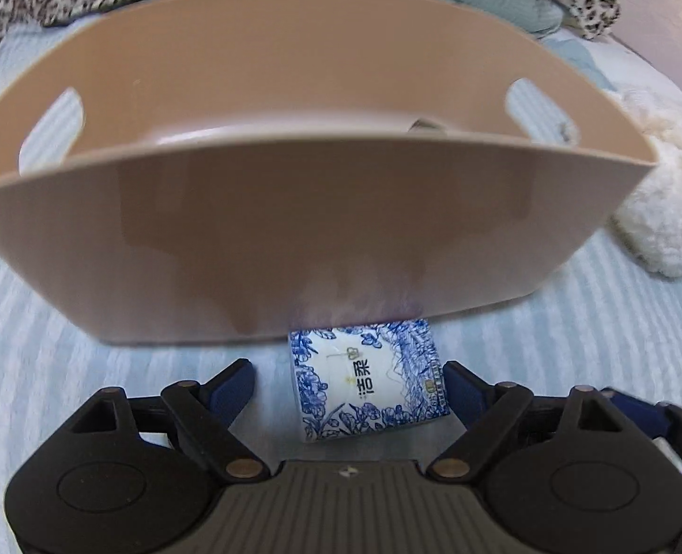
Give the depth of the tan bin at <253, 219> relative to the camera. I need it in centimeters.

8.0 centimeters

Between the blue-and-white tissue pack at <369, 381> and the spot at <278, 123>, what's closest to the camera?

the blue-and-white tissue pack at <369, 381>

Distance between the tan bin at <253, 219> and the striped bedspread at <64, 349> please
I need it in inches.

5.7 inches

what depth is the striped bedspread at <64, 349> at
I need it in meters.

0.137 meters

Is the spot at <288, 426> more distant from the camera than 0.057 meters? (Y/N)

Y

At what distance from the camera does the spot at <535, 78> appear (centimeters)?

17.6 centimeters

